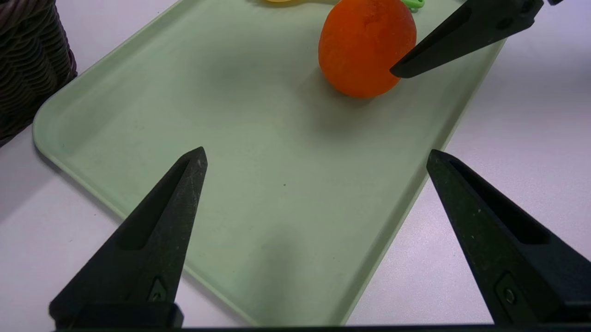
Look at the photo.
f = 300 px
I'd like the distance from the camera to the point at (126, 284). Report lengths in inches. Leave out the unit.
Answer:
2.6
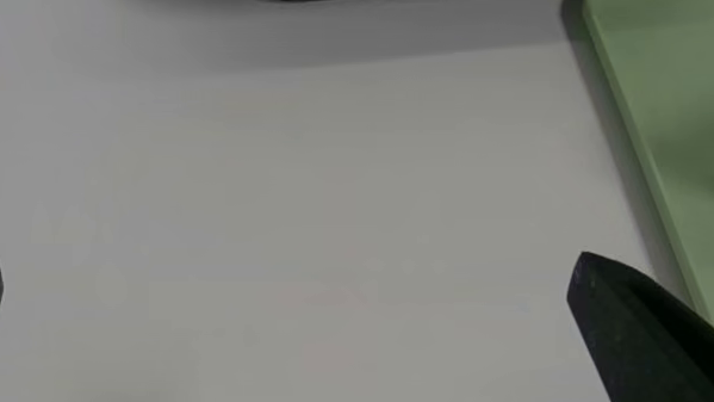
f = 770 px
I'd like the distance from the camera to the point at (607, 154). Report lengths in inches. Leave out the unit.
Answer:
15.9
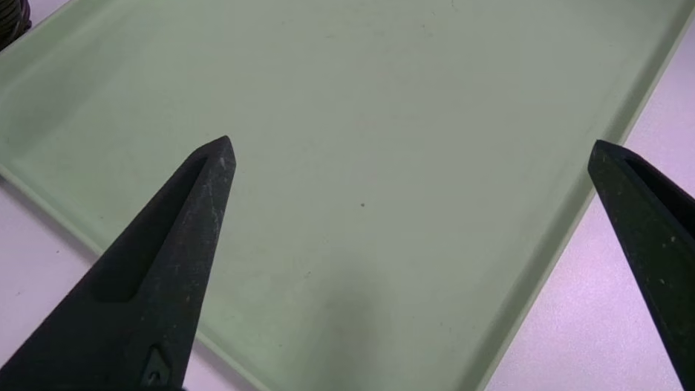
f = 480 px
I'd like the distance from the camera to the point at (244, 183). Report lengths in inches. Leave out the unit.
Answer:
9.1
